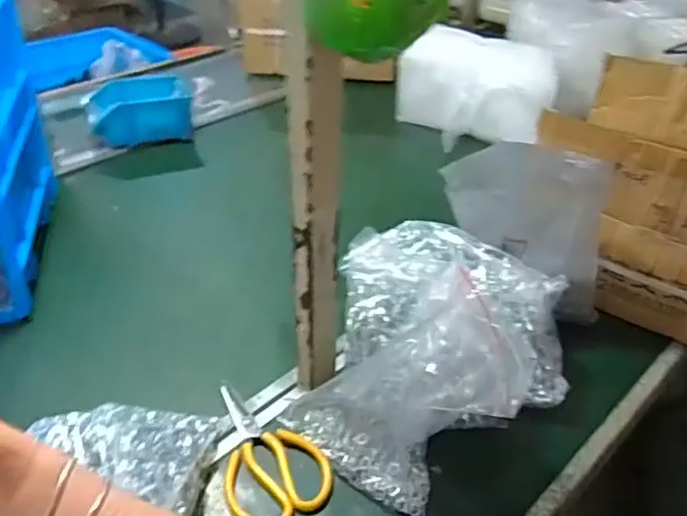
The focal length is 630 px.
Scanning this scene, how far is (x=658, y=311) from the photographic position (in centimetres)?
78.9

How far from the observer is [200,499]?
0.63 meters

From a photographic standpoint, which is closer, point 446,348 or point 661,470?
point 446,348

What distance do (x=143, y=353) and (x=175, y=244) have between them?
18.7 cm

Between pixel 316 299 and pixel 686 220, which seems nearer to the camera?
pixel 316 299

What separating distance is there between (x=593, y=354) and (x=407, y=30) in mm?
579

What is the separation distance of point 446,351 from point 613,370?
0.32 metres

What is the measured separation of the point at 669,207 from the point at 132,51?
1205 mm

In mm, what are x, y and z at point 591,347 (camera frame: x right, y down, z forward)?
(341, 124, 846)

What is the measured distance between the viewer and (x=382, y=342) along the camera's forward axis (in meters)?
0.66

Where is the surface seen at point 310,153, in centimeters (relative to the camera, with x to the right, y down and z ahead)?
(-2.6, -8.6, 53.1)

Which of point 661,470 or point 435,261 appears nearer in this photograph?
point 435,261

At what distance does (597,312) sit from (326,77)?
0.55 meters

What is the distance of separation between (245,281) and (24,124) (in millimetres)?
364

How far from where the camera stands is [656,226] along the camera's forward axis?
738mm

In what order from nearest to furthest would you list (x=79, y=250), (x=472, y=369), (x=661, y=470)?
(x=472, y=369), (x=79, y=250), (x=661, y=470)

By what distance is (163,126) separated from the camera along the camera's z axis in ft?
3.83

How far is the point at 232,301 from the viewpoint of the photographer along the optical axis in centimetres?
91.0

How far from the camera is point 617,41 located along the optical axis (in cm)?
127.9

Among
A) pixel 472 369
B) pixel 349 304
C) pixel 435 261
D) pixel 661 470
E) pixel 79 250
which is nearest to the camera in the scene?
pixel 472 369

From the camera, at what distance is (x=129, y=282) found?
894 mm

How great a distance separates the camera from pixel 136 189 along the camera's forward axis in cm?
118.4

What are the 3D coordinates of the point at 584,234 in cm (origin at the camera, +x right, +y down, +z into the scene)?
(29.1, -2.8, 74.6)
